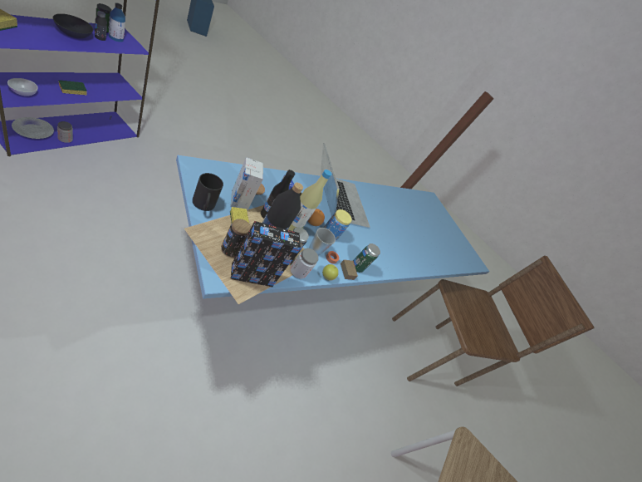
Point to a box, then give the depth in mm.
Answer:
(265,254), 1009 mm

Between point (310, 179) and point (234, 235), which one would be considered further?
point (310, 179)

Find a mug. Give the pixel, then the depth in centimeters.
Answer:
(207, 195), 115.8 centimeters

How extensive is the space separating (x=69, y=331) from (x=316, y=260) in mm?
1012

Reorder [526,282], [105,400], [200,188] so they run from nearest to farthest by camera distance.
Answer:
[200,188] → [105,400] → [526,282]

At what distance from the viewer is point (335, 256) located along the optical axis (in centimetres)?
138.3

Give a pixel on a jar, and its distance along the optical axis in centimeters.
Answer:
(235,237), 106.8 centimeters

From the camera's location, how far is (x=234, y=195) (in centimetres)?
125.7

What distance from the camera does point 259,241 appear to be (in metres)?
0.960

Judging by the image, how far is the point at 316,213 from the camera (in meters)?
1.403

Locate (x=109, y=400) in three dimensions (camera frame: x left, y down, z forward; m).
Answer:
(0.777, 0.583, 1.237)

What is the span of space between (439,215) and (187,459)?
1767mm

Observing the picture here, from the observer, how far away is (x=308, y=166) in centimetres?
285.6

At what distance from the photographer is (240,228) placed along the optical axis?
41.92 inches

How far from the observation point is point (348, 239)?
1508mm

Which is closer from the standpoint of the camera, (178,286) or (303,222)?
(303,222)

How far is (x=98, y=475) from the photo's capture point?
1.102 m

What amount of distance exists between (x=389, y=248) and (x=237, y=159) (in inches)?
55.56

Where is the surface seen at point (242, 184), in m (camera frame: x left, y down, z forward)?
(0.279, -0.203, 1.206)

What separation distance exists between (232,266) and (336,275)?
1.270ft
